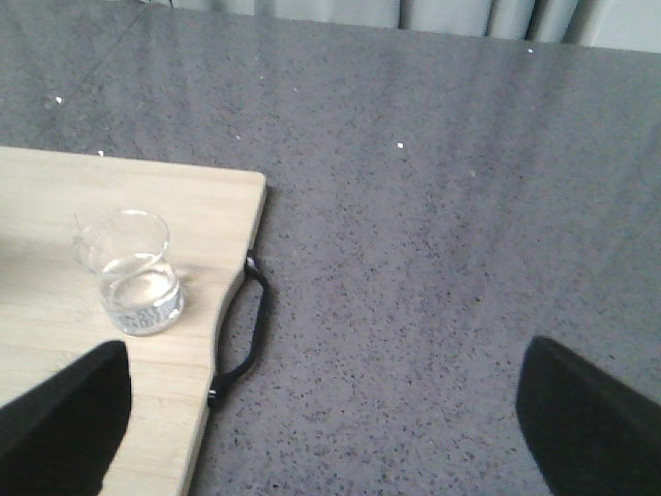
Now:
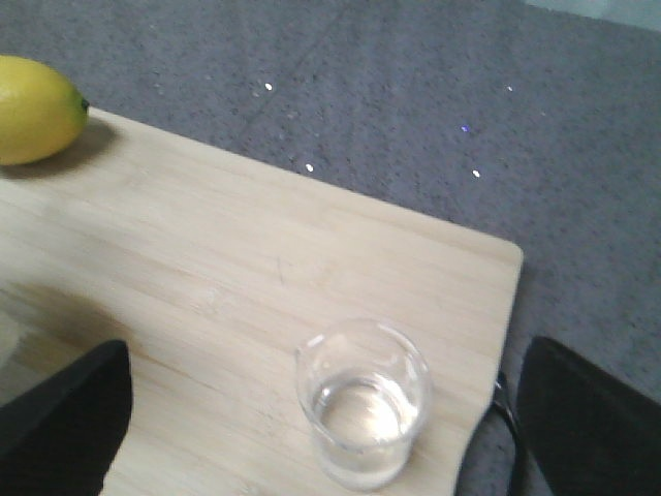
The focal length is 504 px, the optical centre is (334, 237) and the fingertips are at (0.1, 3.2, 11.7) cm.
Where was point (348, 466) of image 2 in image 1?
[136, 319]
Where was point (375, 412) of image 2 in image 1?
[153, 285]
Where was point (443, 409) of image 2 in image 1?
[211, 277]
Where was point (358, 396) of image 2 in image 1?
[141, 279]
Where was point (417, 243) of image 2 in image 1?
[187, 184]
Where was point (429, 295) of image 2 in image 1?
[197, 214]
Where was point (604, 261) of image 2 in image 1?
[328, 176]
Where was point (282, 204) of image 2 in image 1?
[75, 176]
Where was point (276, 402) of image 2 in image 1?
[81, 302]
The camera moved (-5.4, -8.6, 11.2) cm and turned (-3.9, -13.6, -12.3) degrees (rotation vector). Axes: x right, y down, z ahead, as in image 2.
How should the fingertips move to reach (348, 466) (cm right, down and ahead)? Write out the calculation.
In image 1: (136, 319)
Lens distortion: small
Corrected for the turn = (136, 319) rotated by (3.9, 13.6, 12.3) degrees = (256, 252)
Disparity in y = 252 - 466 = -214 px
Pixels from centre = 252 - 237 = 15 px
Depth = (focal length * move down - pixels from centre * move ahead) / disparity = (504 * (-8.6) - 15 * 11.2) / (-214) = (-4334.4 - 168) / (-214) = -4502.4 / (-214) = 21.0 cm
Right of the camera = (x - centre x) * depth / focal length = (348 - 334) * 21.0 / 504 = 0.6 cm
Down from the camera = (y - centre y) * depth / focal length = (466 - 237) * 21.0 / 504 = 9.5 cm
Offset = (right, down, depth) - fingertips = (0.6, 9.5, 21.0) - (0.1, 3.2, 11.7) = (0.5, 6.3, 9.3) cm
If I closed now, would that point be between the fingertips? no
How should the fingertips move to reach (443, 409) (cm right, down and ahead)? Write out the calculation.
In image 1: (211, 277)
Lens distortion: small
Corrected for the turn = (211, 277) rotated by (3.9, 13.6, 12.3) degrees = (330, 228)
Disparity in y = 228 - 409 = -181 px
Pixels from centre = 228 - 237 = -9 px
Depth = (focal length * move down - pixels from centre * move ahead) / disparity = (504 * (-8.6) - (-9) * 11.2) / (-181) = (-4334.4 - (-100.8)) / (-181) = -4233.6 / (-181) = 23.4 cm
Right of the camera = (x - centre x) * depth / focal length = (443 - 334) * 23.4 / 504 = 5.1 cm
Down from the camera = (y - centre y) * depth / focal length = (409 - 237) * 23.4 / 504 = 8.0 cm
Offset = (right, down, depth) - fingertips = (5.1, 8.0, 23.4) - (0.1, 3.2, 11.7) = (5.0, 4.8, 11.7) cm
If I closed now, would that point be between the fingertips? no
